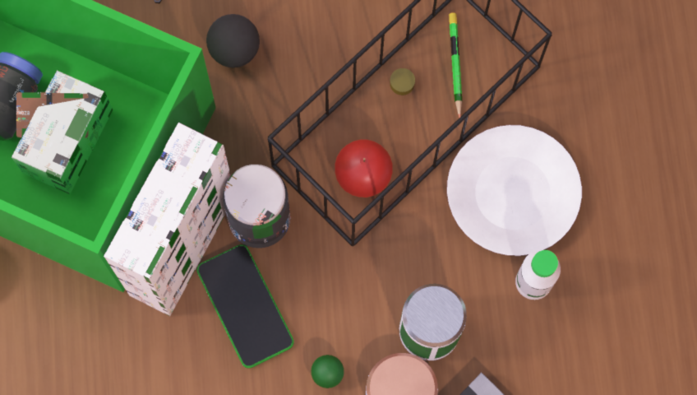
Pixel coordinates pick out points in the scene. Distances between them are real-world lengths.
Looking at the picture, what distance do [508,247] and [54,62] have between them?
0.616 meters

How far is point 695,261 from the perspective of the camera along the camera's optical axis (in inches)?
78.67

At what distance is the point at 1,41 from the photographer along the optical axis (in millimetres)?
2060

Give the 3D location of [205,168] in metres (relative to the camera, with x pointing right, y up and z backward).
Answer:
(-0.157, 0.032, -1.788)

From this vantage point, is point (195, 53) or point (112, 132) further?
point (112, 132)

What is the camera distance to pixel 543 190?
2.015m

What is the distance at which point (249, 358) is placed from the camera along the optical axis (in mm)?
1956

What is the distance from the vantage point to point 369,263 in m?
1.995

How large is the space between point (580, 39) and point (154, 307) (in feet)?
2.085

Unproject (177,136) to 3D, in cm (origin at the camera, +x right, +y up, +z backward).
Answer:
(-19.0, 6.8, -179.7)

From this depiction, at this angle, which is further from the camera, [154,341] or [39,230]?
[154,341]

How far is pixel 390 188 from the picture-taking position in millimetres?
1893

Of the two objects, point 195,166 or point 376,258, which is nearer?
point 195,166

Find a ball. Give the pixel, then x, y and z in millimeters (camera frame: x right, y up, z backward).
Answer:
(327, 371), at (-25, -206, -1921)

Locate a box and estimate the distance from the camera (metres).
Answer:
[172, 220], 1.773 metres

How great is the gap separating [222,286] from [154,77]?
0.888ft

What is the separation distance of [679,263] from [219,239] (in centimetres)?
56.7

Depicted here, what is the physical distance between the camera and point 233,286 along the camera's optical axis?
77.87 inches

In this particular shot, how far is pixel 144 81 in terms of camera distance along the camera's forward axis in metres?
2.035
